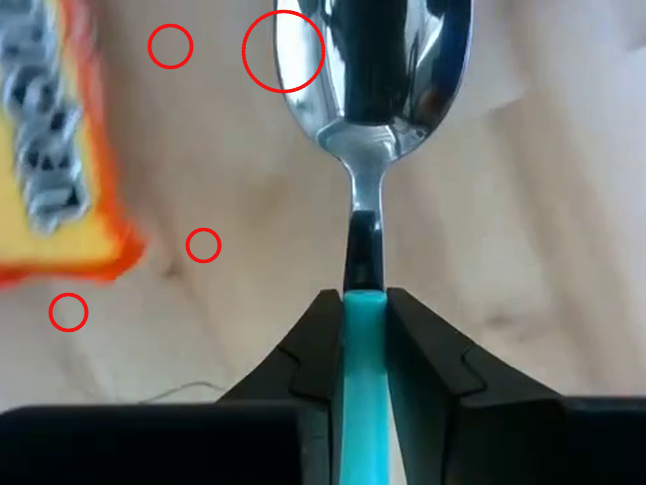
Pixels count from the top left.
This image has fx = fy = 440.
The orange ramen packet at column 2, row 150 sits 114 millimetres from the camera.
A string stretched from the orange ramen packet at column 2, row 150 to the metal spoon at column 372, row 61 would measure 97 millimetres.
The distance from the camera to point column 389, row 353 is 95 millimetres.
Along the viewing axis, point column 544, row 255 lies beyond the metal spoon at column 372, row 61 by 68 millimetres.
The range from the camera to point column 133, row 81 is 144 millimetres.
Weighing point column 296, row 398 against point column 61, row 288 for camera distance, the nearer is point column 296, row 398.
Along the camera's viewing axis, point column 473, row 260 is 158 millimetres out.
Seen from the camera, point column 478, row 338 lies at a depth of 162 millimetres.
